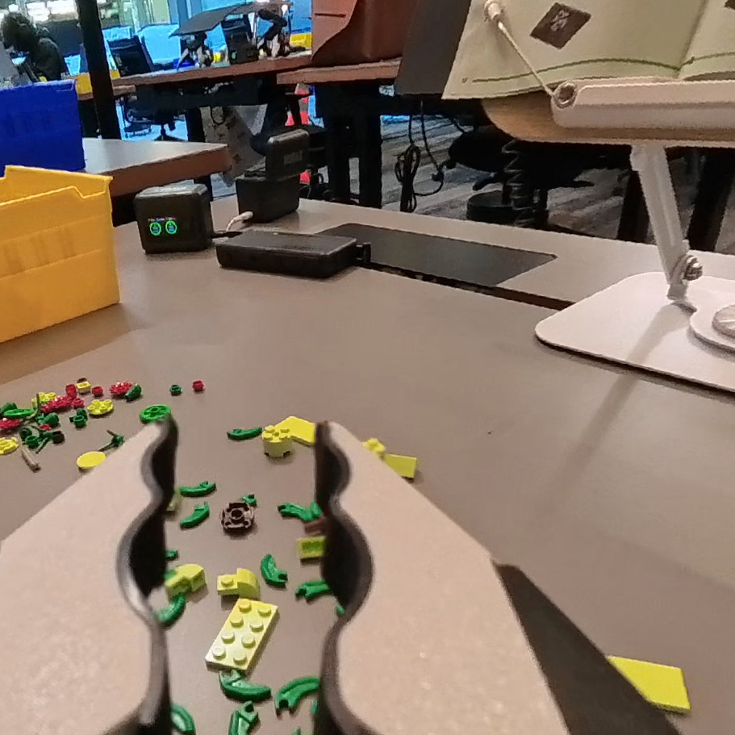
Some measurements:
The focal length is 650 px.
Q: How far off is the point at x=546, y=169 from whoever took this picture in centimeters?
A: approximately 218.4 cm
Q: distance from camera to the point at x=110, y=547 in centimeters?
A: approximately 8.6 cm
Q: is the point at x=75, y=617 more distant from the lens than the point at x=437, y=2
Write 1 for yes and 0 for no.
A: 0
Q: please estimate depth for the point at x=36, y=326
(in centimeters)
A: approximately 51.4 cm
